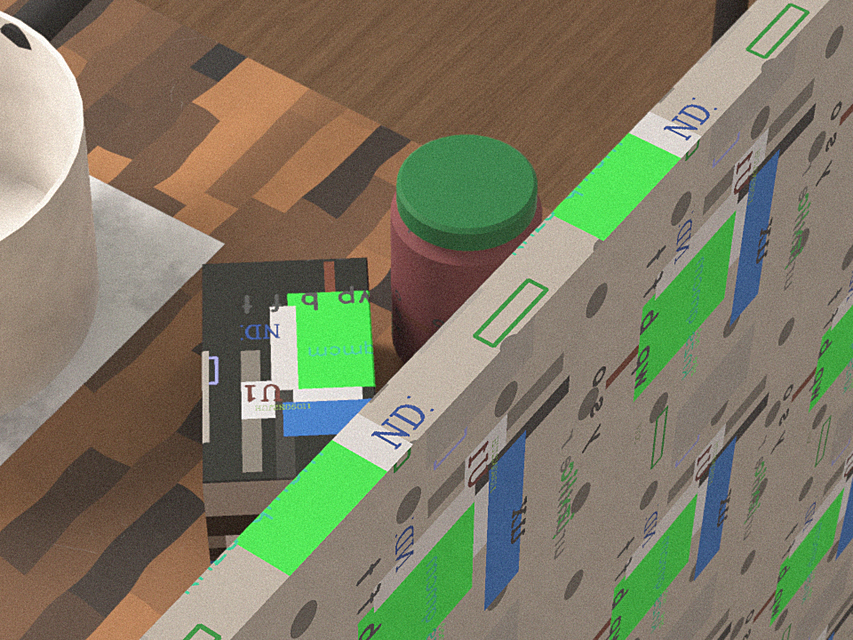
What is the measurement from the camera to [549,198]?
2.53 metres

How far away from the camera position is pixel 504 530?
826mm

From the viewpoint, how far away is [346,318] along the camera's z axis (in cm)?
117.6

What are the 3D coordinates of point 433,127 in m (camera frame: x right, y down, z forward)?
(0.007, -0.199, 2.598)

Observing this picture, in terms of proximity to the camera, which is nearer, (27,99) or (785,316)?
(785,316)

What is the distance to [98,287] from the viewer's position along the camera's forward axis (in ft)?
4.14

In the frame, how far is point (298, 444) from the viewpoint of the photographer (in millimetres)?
1125

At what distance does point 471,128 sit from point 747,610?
148.7 centimetres

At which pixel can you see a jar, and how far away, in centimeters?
[454, 228], 114.5 centimeters

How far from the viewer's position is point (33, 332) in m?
1.19

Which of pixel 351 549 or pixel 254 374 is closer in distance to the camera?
pixel 351 549

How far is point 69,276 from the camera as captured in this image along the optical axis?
1203 millimetres

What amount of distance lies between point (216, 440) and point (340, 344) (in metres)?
0.08

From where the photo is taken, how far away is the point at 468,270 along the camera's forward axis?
1159 mm

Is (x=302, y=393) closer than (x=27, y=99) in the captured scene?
Yes

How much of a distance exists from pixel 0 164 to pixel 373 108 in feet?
4.32

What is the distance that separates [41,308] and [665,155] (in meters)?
0.46

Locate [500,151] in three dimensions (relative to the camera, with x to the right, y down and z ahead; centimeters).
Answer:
(3.5, -7.9, 117.9)
